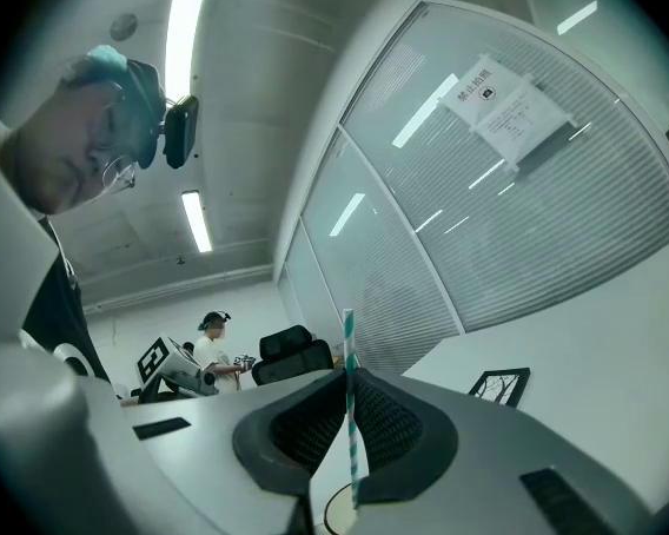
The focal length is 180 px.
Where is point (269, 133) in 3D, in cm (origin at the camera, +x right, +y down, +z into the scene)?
(-89.2, -179.0, 204.5)

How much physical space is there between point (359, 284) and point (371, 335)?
0.410 meters

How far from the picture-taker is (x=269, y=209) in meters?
3.147

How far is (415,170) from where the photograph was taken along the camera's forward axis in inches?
31.71

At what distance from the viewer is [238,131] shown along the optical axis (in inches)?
73.31

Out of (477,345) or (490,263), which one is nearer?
(477,345)

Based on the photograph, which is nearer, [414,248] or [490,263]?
[490,263]

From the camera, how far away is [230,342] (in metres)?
2.922

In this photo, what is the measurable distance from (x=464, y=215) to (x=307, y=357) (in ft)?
3.890

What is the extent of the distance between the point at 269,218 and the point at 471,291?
3.390m

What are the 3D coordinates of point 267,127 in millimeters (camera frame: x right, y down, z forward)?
(-892, -1833, 1973)

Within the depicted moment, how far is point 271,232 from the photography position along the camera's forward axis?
3.291m

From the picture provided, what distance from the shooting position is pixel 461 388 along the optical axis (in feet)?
1.033

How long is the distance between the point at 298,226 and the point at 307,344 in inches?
59.03

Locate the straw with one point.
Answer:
(349, 410)

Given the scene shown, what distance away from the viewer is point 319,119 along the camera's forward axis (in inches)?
54.87

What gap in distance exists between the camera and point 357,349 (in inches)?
59.13

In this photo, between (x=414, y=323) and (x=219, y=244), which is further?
(x=219, y=244)

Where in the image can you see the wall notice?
(502, 107)
